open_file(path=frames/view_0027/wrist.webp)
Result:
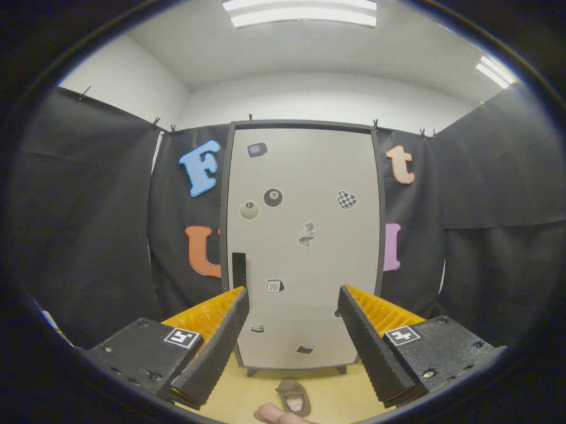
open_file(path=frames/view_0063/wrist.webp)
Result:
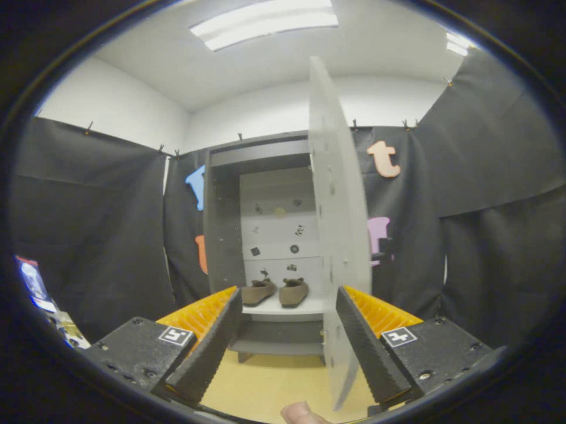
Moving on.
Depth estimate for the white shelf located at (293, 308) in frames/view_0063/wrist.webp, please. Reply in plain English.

I'd say 54.8 centimeters.

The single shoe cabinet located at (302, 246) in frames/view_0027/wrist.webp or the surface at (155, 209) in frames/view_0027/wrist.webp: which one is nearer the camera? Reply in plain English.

That's the single shoe cabinet located at (302, 246) in frames/view_0027/wrist.webp.

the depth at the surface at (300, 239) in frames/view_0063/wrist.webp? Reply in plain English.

I'd estimate 79.1 centimeters.

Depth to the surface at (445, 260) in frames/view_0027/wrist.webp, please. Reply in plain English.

It's about 82.1 centimeters away.

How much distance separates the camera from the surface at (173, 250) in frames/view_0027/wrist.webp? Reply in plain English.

Somewhere near 90.6 centimeters.

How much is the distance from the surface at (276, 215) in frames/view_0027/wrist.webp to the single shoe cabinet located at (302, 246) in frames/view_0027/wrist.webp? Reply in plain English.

approx 9.6 centimeters

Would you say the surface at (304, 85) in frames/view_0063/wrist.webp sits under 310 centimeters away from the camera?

Yes.

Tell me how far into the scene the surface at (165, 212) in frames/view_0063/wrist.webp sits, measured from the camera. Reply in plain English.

It's 112.9 centimeters away.

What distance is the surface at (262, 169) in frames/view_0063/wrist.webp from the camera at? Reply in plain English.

Roughly 75.7 centimeters.

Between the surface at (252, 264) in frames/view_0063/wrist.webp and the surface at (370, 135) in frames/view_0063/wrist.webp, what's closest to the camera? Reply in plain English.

The surface at (252, 264) in frames/view_0063/wrist.webp is closer to the camera.

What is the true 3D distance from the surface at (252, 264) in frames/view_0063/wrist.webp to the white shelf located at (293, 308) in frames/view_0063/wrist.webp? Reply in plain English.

Around 32.0 centimeters.

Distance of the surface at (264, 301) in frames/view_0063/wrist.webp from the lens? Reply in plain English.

It's roughly 60.2 centimeters from the lens.

